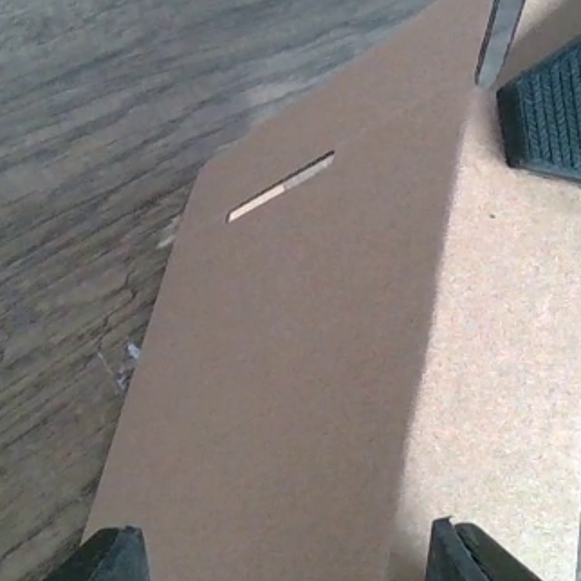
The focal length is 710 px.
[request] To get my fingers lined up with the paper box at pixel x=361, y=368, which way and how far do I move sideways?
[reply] In the left-right direction, the paper box at pixel x=361, y=368 is displaced from the claw by 1.2 cm right.
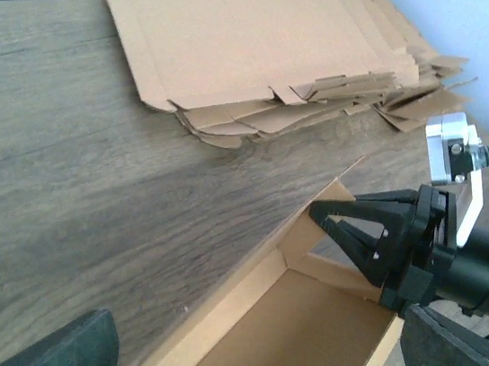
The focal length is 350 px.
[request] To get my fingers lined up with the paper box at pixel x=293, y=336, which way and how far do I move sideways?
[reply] In the left-right direction, the paper box at pixel x=293, y=336 is displaced from the claw by 2.8 cm right.
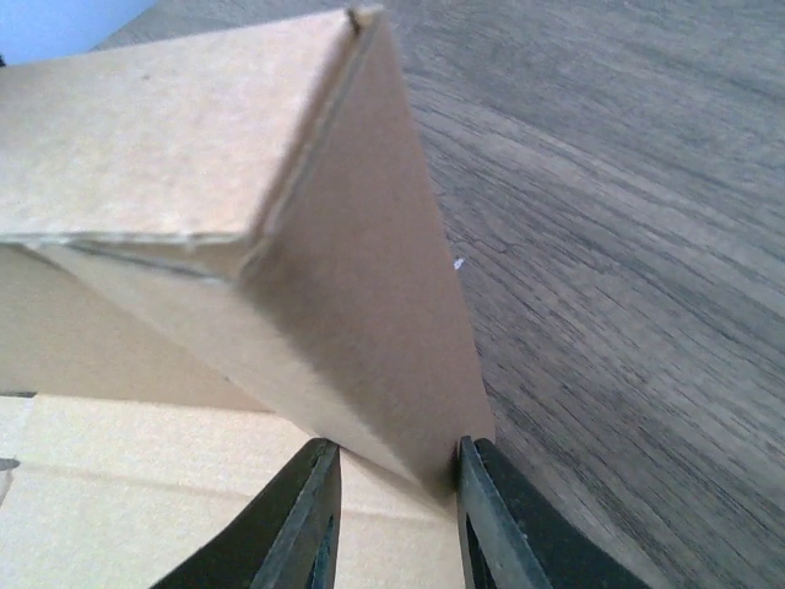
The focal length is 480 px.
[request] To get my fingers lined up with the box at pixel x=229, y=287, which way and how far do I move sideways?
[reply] In the left-right direction, the box at pixel x=229, y=287 is displaced from the claw by 1.4 cm left.
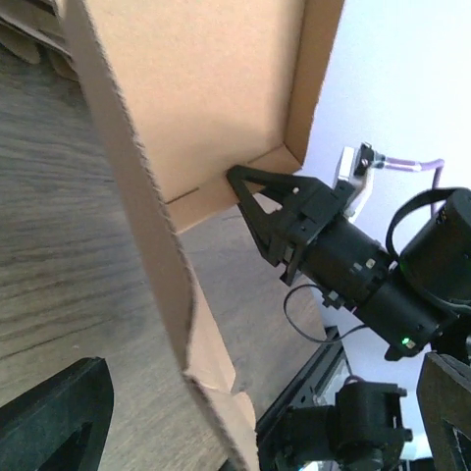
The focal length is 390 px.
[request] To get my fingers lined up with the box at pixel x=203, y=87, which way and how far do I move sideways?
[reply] In the left-right direction, the box at pixel x=203, y=87 is displaced from the claw by 3.8 cm left.
